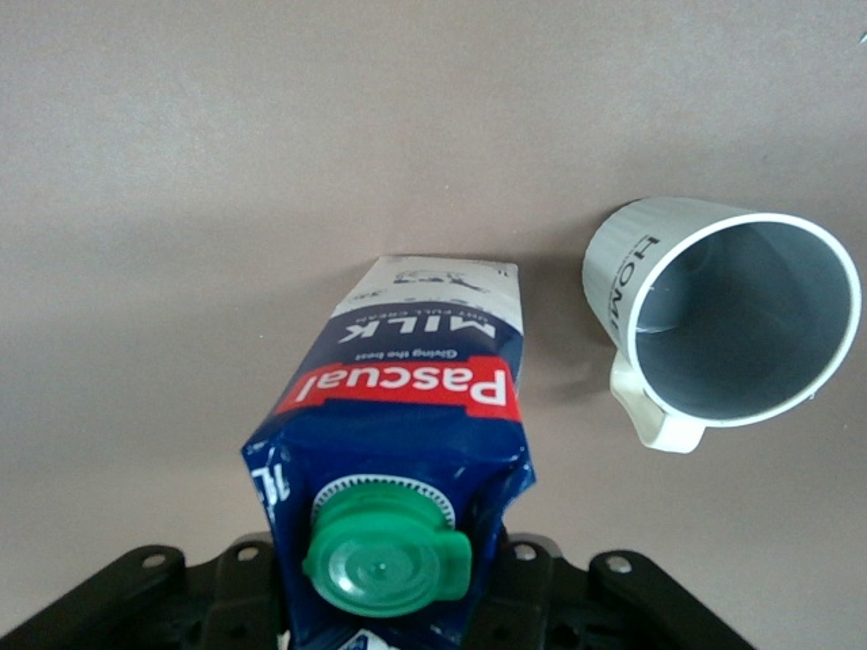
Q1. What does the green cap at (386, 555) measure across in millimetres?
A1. 32 millimeters.

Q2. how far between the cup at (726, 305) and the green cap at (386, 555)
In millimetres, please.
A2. 228 millimeters.

